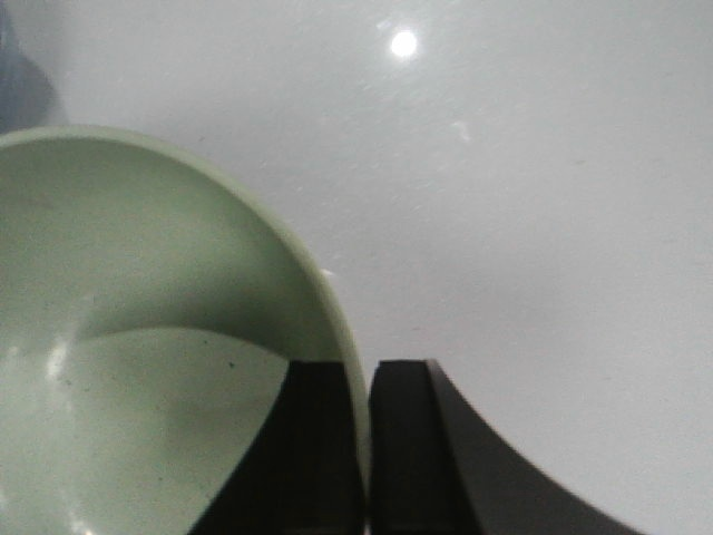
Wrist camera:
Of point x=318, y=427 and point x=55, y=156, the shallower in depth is point x=318, y=427.
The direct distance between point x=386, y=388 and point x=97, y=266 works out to 9.4 centimeters.
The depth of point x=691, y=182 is 20.8 centimeters.
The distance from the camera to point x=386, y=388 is 10.4 centimeters.
